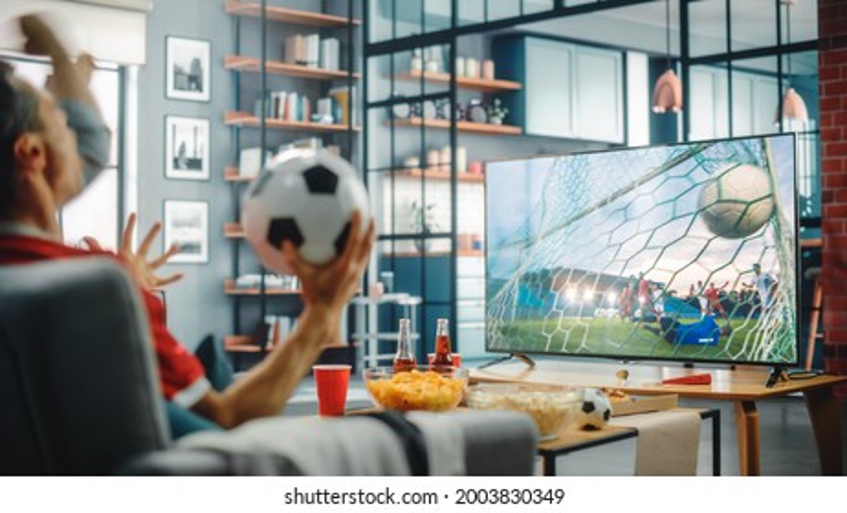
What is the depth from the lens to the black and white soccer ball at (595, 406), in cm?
227.3
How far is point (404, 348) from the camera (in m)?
2.828
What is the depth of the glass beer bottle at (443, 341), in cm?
296.5
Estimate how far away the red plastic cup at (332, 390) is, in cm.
252.7
